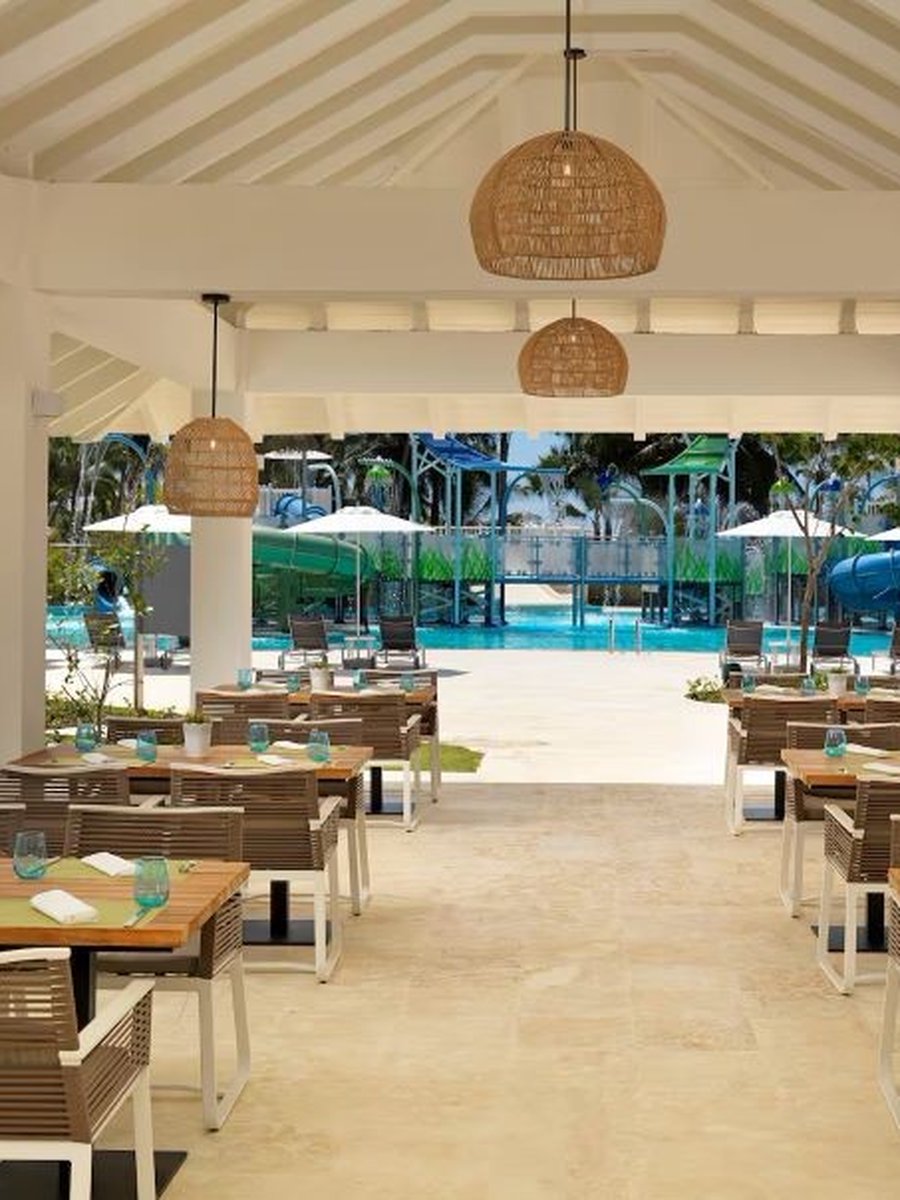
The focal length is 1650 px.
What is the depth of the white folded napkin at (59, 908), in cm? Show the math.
Opposite edges: (38, 893), (89, 922)
Real size ≈ 15.6 cm
Apparent size = sqrt((89 - 38)^2 + (922 - 893)^2) = 59 px
Distance from the camera = focal length * real size / apparent size = 1650 * 15.6 / 59 = 436.3 cm
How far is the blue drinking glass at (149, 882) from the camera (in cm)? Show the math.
Opposite edges: (151, 855), (151, 909)
Real size ≈ 14.3 cm
Apparent size = 909 - 855 = 54 px
Distance from the camera = focal length * real size / apparent size = 1650 * 14.3 / 54 = 436.9 cm
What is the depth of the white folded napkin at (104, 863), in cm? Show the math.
Opposite edges: (84, 857), (132, 873)
Real size ≈ 15.4 cm
Apparent size = sqrt((132 - 84)^2 + (873 - 857)^2) = 51 px
Distance from the camera = focal length * real size / apparent size = 1650 * 15.4 / 51 = 498.2 cm
